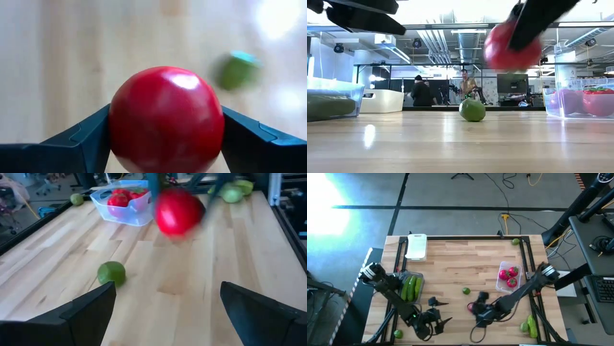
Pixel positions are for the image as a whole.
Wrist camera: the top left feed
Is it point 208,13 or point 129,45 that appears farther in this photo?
point 208,13

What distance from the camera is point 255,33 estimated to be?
0.258 metres

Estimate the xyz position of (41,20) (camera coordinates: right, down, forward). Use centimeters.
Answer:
(-15.1, -9.0, 21.1)

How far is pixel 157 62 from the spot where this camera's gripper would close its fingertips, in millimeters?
125

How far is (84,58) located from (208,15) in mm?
203

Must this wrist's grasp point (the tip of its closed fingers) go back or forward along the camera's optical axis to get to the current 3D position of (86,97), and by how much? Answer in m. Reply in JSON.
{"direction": "forward", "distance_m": 0.089}

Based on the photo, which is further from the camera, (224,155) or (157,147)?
(224,155)

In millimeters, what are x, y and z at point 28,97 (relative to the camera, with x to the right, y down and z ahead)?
(-151, 13, 188)

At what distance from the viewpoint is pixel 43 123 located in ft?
0.604

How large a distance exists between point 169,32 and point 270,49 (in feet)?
0.561

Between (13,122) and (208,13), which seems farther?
(208,13)

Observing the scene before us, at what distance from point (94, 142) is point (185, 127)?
41mm

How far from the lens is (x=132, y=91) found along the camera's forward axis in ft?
0.243

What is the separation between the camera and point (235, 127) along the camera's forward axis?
7.8cm

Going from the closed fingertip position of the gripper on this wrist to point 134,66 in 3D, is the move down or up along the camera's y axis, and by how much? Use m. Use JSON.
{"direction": "up", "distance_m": 0.047}

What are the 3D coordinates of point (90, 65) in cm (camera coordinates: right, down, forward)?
(-8.2, -2.8, 20.8)

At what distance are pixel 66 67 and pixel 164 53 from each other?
0.440 feet

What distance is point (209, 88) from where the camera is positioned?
0.262ft

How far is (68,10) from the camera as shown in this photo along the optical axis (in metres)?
0.220

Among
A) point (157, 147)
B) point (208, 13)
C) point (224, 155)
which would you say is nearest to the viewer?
point (157, 147)

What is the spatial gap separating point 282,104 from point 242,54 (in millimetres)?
116

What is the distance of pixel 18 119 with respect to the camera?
18.1 centimetres

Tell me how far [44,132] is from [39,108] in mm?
30

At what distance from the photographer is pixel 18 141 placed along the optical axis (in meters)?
0.177

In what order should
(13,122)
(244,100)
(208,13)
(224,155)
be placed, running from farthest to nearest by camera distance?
(208,13) → (244,100) → (13,122) → (224,155)

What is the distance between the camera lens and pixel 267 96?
236 mm

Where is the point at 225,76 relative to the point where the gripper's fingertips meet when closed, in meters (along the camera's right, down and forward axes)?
(0.083, -0.032, 0.091)
